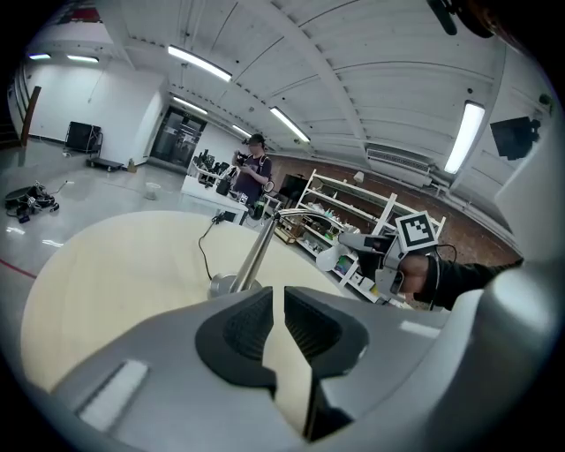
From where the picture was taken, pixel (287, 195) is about 439.1 cm away.
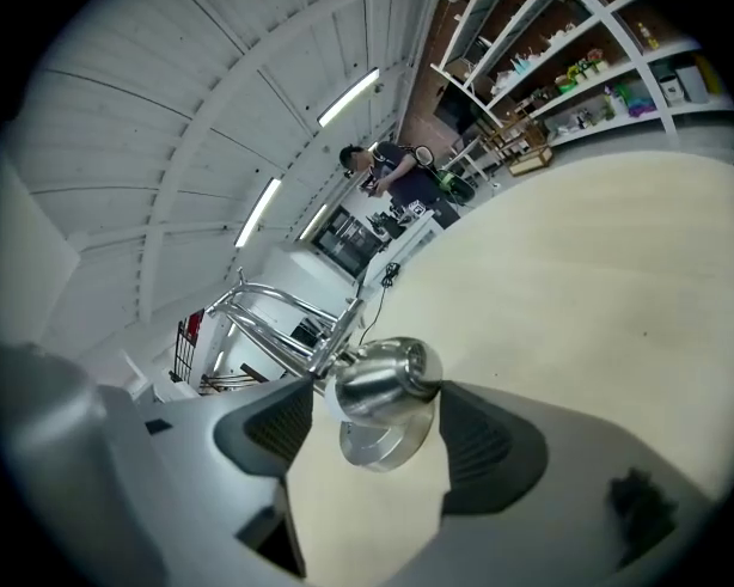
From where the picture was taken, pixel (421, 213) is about 102.3 cm away.
